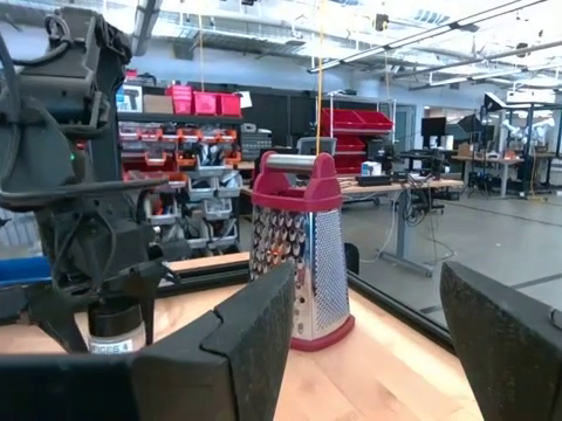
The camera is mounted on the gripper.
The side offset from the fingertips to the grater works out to 4.7 cm left.
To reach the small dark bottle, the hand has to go left.
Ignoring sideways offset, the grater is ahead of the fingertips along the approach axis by 33.0 cm.
